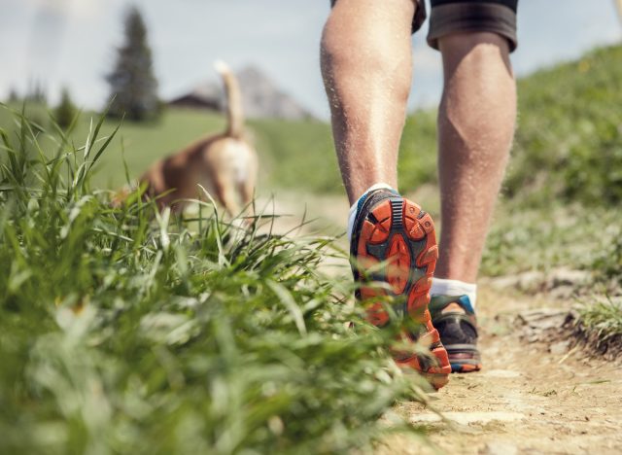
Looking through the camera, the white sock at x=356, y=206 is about 121.2 cm away.
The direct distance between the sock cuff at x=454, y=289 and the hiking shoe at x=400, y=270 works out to 27.8 cm.
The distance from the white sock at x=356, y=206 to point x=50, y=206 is 37.4 cm.
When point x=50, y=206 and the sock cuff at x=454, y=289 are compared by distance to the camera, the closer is point x=50, y=206.
